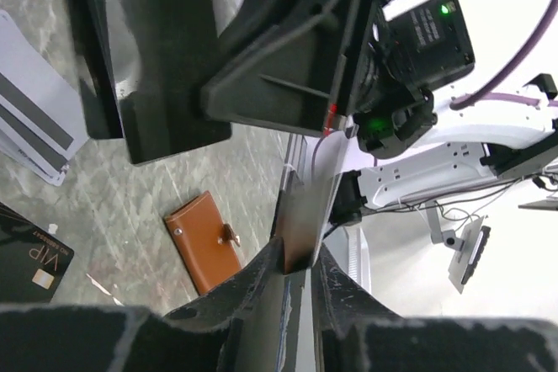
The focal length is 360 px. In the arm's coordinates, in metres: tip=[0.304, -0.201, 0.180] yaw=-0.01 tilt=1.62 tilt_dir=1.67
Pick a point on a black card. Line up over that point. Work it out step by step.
Black card: at (12, 258)
Where the gripper would land: (14, 322)
Error right in the image ≈ -0.022 m
Error up in the image ≈ 0.027 m
Image right, in the arm's axes = (cos(yaw), sin(yaw)) = (cos(-0.01), sin(-0.01)) = (1.000, -0.010)
Image up, in the arm's axes = (-sin(yaw), cos(yaw)) = (0.010, 1.000)
Move = error right × image right + error up × image up = -0.022 × (1.000, -0.010) + 0.027 × (0.010, 1.000) = (-0.022, 0.027) m
New position = tip + move = (0.304, -0.201) + (-0.022, 0.027) = (0.282, -0.174) m
Distance to move = √((-0.022)² + 0.027²) = 0.035 m
Already lined up (within 0.02 m)? 0.035 ≥ 0.02, so no
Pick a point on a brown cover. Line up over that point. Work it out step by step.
Brown cover: at (204, 237)
Where the gripper would land: (14, 322)
Error right in the image ≈ 0.109 m
Error up in the image ≈ 0.145 m
Image right, in the arm's axes = (cos(yaw), sin(yaw)) = (cos(-0.01), sin(-0.01)) = (1.000, -0.010)
Image up, in the arm's axes = (-sin(yaw), cos(yaw)) = (0.010, 1.000)
Move = error right × image right + error up × image up = 0.109 × (1.000, -0.010) + 0.145 × (0.010, 1.000) = (0.110, 0.144) m
New position = tip + move = (0.304, -0.201) + (0.110, 0.144) = (0.414, -0.057) m
Distance to move = √(0.110² + 0.144²) = 0.181 m
Already lined up (within 0.02 m)? 0.181 ≥ 0.02, so no
